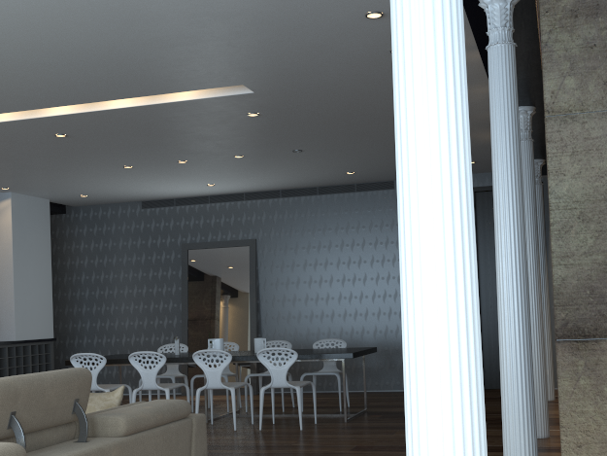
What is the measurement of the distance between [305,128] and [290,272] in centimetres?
433

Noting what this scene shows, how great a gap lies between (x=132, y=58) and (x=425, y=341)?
478cm

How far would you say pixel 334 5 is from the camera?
17.2ft

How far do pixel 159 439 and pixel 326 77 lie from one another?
11.1 ft

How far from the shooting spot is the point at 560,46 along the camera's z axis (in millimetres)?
3905

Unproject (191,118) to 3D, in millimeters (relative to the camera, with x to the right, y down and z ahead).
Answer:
(-1027, -1005, 8020)

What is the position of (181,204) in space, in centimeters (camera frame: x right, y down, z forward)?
(-187, -35, 1327)

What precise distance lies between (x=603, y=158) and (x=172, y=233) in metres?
10.0

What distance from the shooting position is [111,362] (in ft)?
31.7

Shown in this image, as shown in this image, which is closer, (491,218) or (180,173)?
(180,173)

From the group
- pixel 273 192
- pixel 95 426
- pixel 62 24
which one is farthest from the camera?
pixel 273 192

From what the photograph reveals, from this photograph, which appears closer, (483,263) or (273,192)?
(483,263)

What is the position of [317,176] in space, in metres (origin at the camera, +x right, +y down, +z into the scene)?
(0.18, -0.69, 11.71)

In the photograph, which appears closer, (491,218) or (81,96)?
(81,96)

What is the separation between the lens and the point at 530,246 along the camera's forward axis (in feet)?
24.6

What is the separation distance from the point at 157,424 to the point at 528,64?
3.72 meters

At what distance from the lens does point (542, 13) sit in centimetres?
394

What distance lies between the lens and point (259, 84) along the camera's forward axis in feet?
22.8

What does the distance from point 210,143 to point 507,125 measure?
16.2 feet

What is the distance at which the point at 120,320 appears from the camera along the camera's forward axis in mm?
13414

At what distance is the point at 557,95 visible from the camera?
3.89 meters

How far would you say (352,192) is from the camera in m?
12.7

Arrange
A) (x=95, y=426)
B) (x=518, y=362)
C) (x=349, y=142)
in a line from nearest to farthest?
(x=95, y=426) → (x=518, y=362) → (x=349, y=142)
